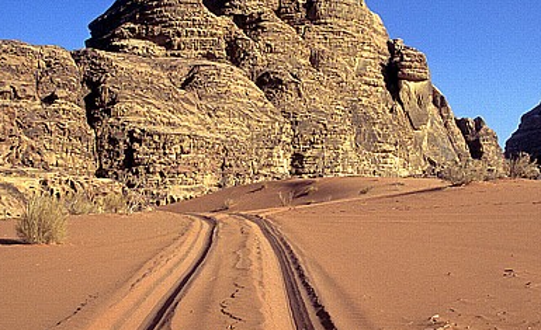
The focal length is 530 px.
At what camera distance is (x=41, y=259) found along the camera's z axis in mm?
7513

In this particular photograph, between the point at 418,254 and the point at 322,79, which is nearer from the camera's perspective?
the point at 418,254

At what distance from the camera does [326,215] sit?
14.8 metres

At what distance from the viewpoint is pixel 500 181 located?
16592mm

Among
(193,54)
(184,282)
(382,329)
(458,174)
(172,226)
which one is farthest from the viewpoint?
(193,54)

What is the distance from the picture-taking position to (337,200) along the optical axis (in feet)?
69.6

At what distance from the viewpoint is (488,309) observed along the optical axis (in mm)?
4440

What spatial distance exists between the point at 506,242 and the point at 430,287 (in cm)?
289

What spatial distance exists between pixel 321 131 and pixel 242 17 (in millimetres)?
12480

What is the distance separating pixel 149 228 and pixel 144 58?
24264 mm

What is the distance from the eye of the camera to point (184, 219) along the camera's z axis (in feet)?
50.4

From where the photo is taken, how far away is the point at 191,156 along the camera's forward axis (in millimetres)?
29402

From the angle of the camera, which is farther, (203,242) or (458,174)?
(458,174)

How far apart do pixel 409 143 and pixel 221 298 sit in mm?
41259

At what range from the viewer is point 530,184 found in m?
15.0

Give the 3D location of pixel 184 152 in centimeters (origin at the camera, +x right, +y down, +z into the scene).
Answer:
(-460, -73, 2926)

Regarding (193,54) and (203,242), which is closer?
(203,242)

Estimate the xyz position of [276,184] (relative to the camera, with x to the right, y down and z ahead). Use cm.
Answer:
(34, 101, 2819)

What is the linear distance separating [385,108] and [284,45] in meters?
10.3

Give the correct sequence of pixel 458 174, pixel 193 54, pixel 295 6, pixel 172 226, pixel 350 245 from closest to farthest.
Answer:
pixel 350 245, pixel 172 226, pixel 458 174, pixel 193 54, pixel 295 6

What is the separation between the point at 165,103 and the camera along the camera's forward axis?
30.4 metres

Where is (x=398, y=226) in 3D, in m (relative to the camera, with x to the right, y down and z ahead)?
(2.58, 1.24, 10.55)

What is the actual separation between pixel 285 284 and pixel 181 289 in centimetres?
118
